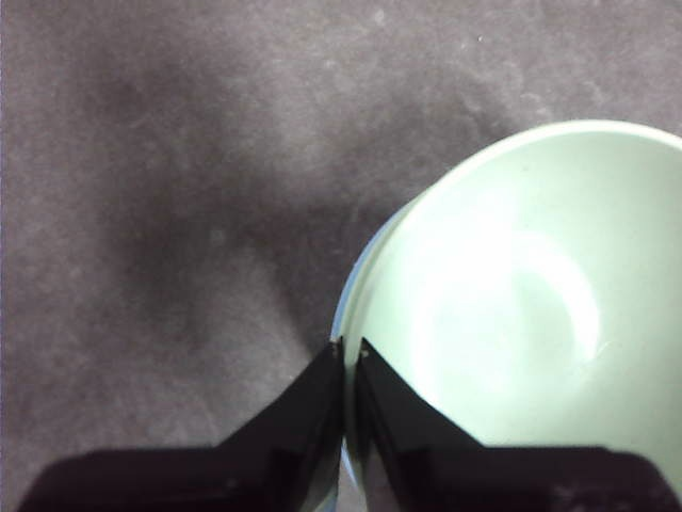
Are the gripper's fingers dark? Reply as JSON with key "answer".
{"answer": "yes"}
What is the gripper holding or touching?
The gripper is at the rim of a pale green bowl.
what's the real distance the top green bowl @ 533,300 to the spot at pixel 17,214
19.8 cm
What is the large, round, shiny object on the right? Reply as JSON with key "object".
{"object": "bowl"}
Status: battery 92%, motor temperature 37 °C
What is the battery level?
92%
